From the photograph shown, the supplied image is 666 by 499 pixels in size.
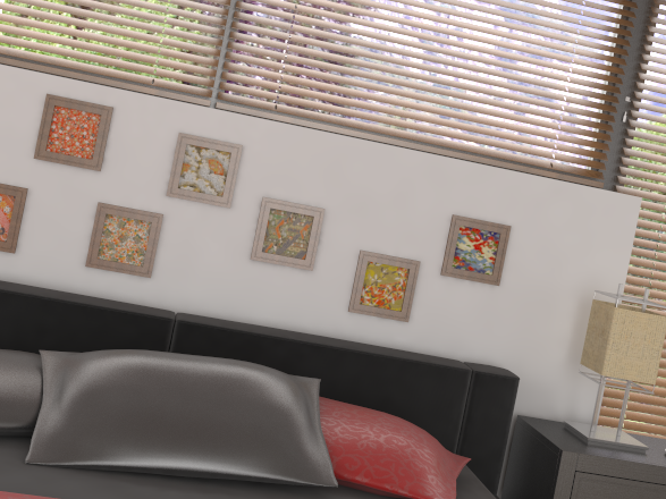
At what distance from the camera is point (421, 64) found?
3490 mm

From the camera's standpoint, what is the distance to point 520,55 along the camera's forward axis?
359 centimetres

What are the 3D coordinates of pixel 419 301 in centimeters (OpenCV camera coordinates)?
(28, 17, 327)

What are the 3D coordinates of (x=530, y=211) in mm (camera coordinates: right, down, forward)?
(650, -125, 3295)

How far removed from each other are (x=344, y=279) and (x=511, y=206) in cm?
60

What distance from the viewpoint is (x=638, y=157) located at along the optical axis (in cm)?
361

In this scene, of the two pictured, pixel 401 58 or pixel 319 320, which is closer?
pixel 319 320

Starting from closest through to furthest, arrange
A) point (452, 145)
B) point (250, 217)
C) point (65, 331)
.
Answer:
point (65, 331) → point (250, 217) → point (452, 145)

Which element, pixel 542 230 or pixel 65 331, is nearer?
pixel 65 331

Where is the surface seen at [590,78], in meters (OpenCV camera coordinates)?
(0.94, -0.63, 3.63)

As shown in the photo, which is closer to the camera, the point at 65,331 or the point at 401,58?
the point at 65,331

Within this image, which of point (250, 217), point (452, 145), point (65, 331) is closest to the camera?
point (65, 331)

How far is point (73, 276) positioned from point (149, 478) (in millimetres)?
967

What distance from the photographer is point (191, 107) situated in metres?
3.10

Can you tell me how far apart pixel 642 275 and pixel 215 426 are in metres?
1.92

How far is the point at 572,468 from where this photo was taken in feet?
9.58

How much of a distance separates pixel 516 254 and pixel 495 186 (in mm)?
236

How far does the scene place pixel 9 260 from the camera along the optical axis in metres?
3.07

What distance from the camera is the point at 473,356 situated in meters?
3.31

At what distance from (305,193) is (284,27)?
2.03ft

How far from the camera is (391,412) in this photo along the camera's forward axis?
309 centimetres

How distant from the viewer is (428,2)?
352cm

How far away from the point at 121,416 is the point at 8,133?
112 cm
